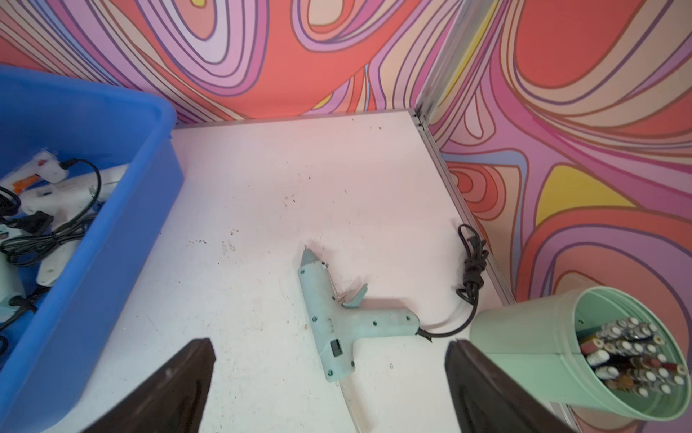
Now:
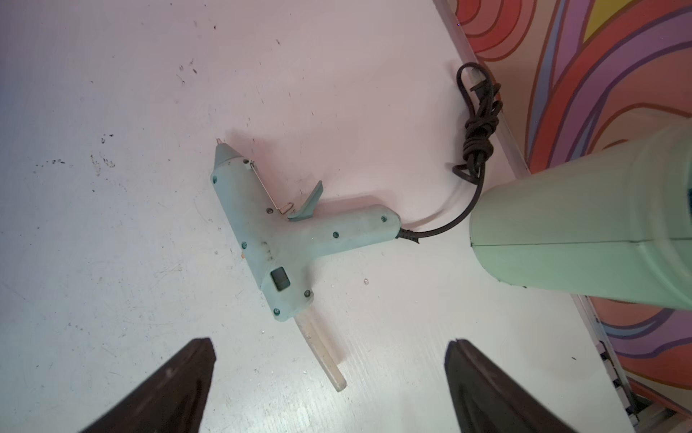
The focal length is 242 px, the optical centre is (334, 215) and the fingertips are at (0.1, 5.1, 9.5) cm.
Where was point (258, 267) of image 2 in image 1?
[322, 336]
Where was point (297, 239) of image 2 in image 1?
[349, 321]
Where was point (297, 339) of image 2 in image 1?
[337, 402]
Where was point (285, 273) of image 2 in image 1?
[338, 345]
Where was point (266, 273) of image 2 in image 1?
[327, 341]
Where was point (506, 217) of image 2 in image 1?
[494, 331]
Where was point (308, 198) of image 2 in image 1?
[357, 293]
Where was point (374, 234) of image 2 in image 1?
[401, 328]
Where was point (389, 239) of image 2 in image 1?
[411, 334]
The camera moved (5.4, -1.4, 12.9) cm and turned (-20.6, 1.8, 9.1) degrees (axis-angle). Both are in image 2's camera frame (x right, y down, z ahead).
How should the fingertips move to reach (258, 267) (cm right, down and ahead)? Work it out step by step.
Same point in image 1: (322, 336)
Lens distortion: small
With the camera's turn undone = (322, 336) rotated by (20.6, -1.8, -9.1) degrees = (327, 242)
Disparity in x = 327 - 258 = 69 px
Pixels from centre = 327 - 334 = -7 px
Depth = (focal length × move right - pixels from centre × move ahead) / disparity = (242 × 5.4 - (-7) × 12.9) / 69 = (1306.8 - (-90.3)) / 69 = 1397.1 / 69 = 20.2 cm
Right of the camera ≈ -6.4 cm
Down from the camera ≈ 4.1 cm
Offset = (right, down, depth) - fingertips = (-6.4, 4.1, 20.2) - (0.1, 5.1, 9.5) = (-6.5, -1.0, 10.7) cm
If I closed now, would that point be between the fingertips? no
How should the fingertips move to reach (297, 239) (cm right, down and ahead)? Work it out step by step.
Same point in image 1: (349, 321)
Lens distortion: small
With the camera's turn undone = (349, 321) rotated by (20.6, -1.8, -9.1) degrees = (349, 225)
Disparity in x = 349 - 297 = 52 px
Pixels from centre = 349 - 334 = 15 px
Depth = (focal length × move right - pixels from centre × move ahead) / disparity = (242 × 5.4 - 15 × 12.9) / 52 = (1306.8 - 193.5) / 52 = 1113.3 / 52 = 21.4 cm
Right of the camera ≈ -3.3 cm
Down from the camera ≈ 1.9 cm
Offset = (right, down, depth) - fingertips = (-3.3, 1.9, 21.4) - (0.1, 5.1, 9.5) = (-3.4, -3.2, 11.9) cm
If I closed now, would that point be between the fingertips? no
